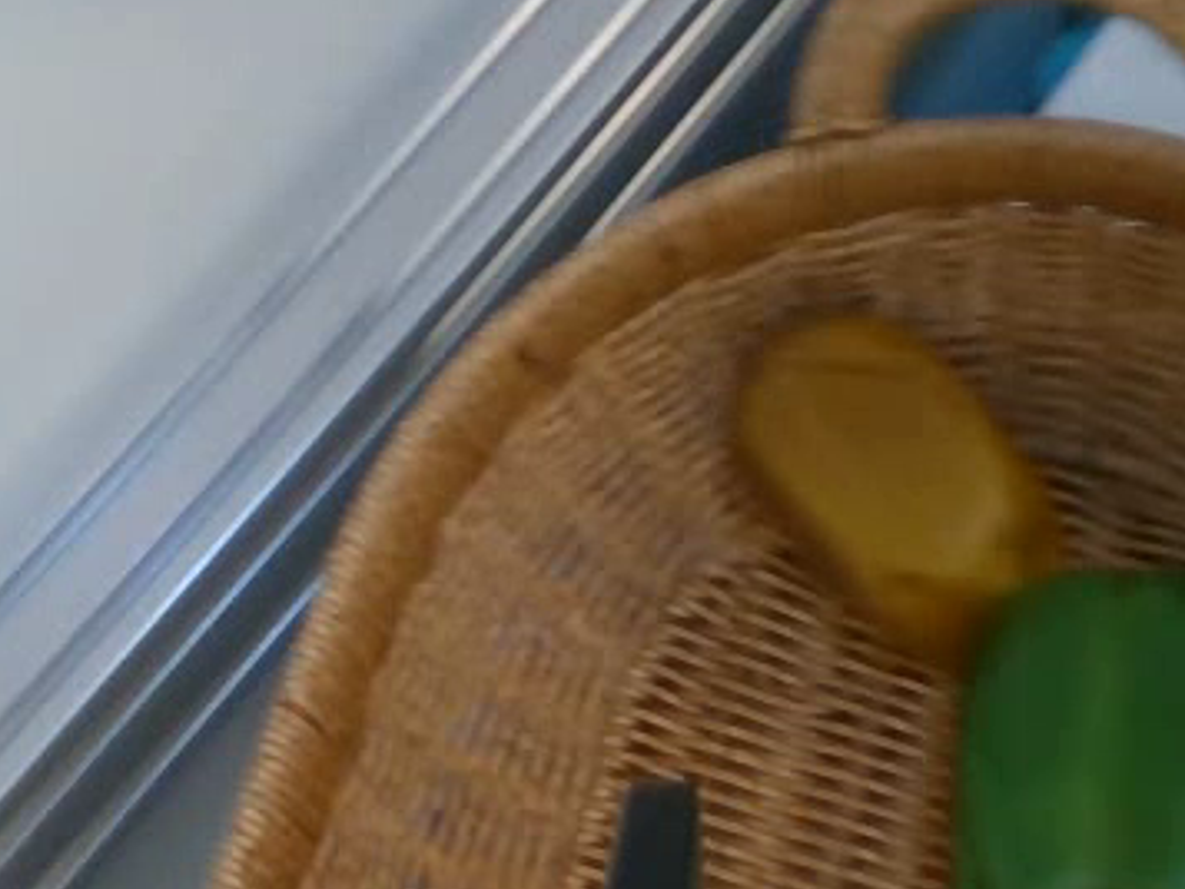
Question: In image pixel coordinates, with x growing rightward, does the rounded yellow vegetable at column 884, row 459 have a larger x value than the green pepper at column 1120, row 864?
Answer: no

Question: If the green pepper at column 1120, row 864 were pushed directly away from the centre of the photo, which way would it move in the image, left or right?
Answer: right

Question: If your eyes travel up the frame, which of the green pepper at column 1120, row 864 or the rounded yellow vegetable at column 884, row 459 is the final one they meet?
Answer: the rounded yellow vegetable

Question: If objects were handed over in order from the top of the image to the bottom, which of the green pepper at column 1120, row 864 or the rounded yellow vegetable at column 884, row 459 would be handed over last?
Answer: the green pepper

